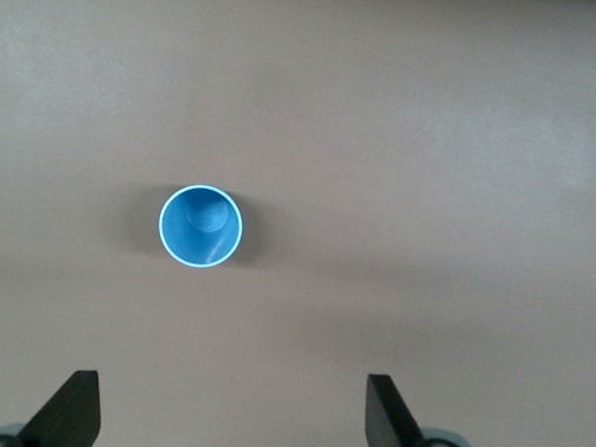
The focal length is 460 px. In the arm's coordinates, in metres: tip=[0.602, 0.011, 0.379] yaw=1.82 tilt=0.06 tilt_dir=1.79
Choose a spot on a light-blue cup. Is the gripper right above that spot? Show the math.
Light-blue cup: at (199, 219)
Where the gripper would land: (237, 243)
Gap right in the picture ≈ -0.043 m
Gap up in the picture ≈ 0.012 m
Picture right, in the arm's axes = (cos(yaw), sin(yaw)) = (cos(1.82), sin(1.82)) = (-0.247, 0.969)
Picture up, in the arm's axes = (-sin(yaw), cos(yaw)) = (-0.969, -0.247)
Move = gap right * picture right + gap up * picture up = -0.043 * (-0.247, 0.969) + 0.012 * (-0.969, -0.247) = (-0.001, -0.045) m
Goal = tip + move = (0.602, 0.011) + (-0.001, -0.045) = (0.601, -0.034) m
Distance to move = sqrt((-0.001)^2 + (-0.045)^2) = 0.045 m
Lined up (within 0.02 m)? 0.045 >= 0.02, so no
